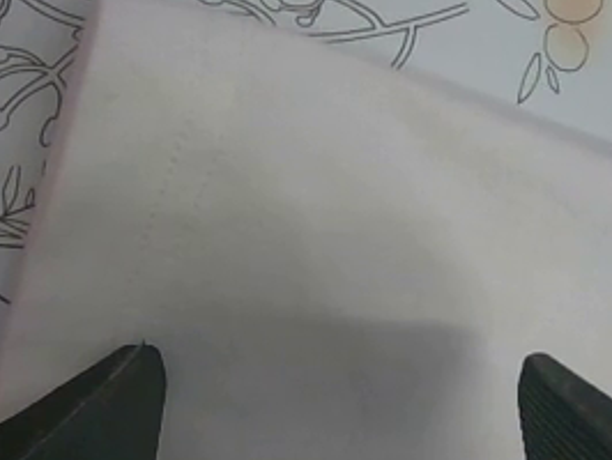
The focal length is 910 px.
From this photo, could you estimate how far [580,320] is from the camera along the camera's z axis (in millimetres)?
175

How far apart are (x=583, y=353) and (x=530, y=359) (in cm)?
3.9

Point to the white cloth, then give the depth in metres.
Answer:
(383,233), 0.162 metres

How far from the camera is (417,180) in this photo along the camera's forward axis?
164mm

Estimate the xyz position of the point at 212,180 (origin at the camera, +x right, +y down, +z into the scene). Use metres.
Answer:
(-0.016, -0.008, 0.153)

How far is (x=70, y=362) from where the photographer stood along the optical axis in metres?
0.152

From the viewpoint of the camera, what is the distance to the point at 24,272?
0.149 metres

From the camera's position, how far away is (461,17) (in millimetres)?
166

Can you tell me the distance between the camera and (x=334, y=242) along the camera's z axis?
0.523ft

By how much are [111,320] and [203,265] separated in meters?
0.018

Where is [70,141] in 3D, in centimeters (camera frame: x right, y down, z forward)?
(-3.8, -1.4, 14.7)

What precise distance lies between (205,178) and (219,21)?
2.6 cm

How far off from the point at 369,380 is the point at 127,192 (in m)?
0.055

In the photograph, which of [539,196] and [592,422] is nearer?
[592,422]

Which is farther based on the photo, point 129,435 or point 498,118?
point 498,118

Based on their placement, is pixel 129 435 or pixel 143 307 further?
pixel 143 307

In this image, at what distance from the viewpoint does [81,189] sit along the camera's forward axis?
14.8 centimetres

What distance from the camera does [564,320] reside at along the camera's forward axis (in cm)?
17.4
